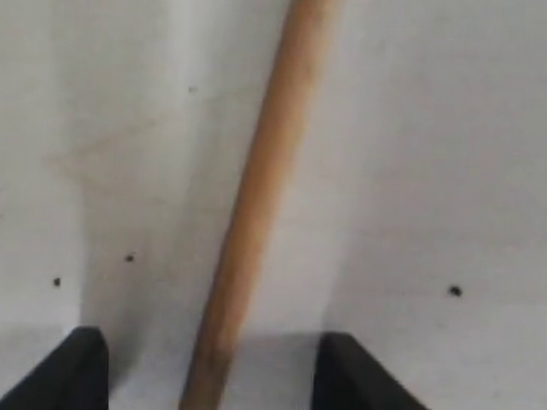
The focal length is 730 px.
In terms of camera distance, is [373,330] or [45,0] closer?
[45,0]

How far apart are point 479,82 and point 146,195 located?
2.03 inches

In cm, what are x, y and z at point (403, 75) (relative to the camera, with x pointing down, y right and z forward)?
(-1.9, 1.8, 10.8)

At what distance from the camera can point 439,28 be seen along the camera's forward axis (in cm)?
10.6

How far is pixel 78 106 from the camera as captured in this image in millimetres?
107

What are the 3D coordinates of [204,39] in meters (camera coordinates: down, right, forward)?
(-0.024, -0.010, 0.104)

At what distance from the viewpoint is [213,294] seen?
11.9 centimetres

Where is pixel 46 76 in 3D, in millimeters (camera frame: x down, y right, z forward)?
(-19, -33, 105)

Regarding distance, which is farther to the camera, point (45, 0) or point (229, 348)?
point (229, 348)

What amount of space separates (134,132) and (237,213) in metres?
0.02

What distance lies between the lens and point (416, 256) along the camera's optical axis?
0.12 metres

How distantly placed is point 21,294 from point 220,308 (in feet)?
0.11

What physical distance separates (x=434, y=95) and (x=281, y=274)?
36mm

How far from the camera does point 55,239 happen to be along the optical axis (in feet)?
0.38

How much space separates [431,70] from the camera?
0.11m

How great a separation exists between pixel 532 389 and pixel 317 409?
3.9 cm

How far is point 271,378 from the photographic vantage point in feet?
0.41

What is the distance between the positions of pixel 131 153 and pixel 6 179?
0.80 inches

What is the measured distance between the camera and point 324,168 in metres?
0.11

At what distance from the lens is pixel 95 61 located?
105mm
